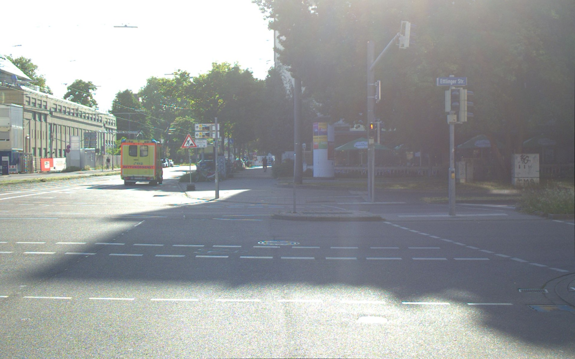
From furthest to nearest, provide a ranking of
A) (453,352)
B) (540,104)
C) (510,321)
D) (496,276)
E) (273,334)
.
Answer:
(540,104), (496,276), (510,321), (273,334), (453,352)

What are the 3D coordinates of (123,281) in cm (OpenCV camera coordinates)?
(-208, 135, 1317)

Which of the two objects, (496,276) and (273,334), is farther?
(496,276)

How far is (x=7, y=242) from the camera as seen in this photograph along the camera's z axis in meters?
18.5

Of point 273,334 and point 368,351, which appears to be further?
point 273,334

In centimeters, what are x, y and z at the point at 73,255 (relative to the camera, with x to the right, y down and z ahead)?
(-334, 125, 1617)

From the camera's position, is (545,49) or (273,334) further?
(545,49)

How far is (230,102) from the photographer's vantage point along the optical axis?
7925cm

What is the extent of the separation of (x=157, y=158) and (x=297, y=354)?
5334 cm

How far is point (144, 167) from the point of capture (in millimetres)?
61117

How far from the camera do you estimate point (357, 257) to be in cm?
1674

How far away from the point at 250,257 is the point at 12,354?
8396 millimetres

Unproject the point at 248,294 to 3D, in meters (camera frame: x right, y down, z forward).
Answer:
(-0.44, 1.39, 12.08)

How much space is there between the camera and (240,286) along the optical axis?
1282 cm

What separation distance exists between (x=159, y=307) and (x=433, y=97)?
34780 millimetres

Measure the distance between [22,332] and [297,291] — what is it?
13.5ft

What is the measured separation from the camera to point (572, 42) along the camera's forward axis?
42.3 metres

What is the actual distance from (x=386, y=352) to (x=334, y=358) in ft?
1.89

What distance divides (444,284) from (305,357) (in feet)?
18.2

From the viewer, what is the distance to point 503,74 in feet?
143

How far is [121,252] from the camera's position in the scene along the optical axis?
1697 cm

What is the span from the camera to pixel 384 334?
9.56 meters

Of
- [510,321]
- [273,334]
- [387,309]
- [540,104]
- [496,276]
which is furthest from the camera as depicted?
[540,104]
